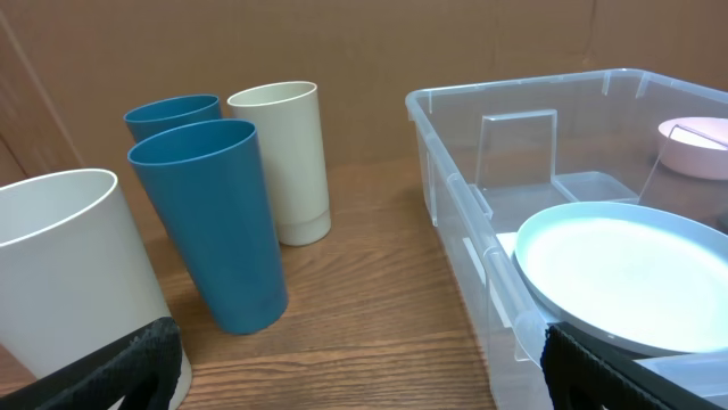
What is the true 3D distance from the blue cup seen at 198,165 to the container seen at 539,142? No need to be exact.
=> About 39 cm.
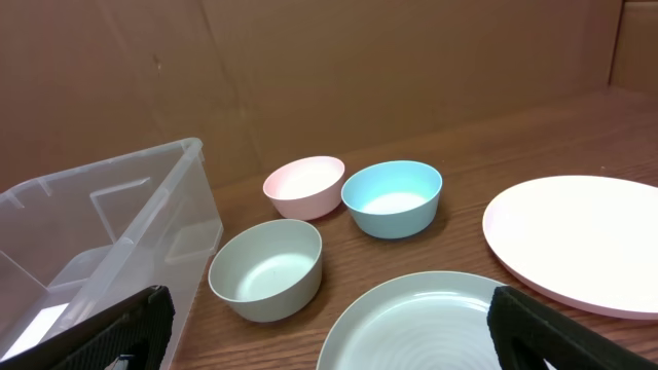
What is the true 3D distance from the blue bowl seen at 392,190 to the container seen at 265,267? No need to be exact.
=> About 20 cm.
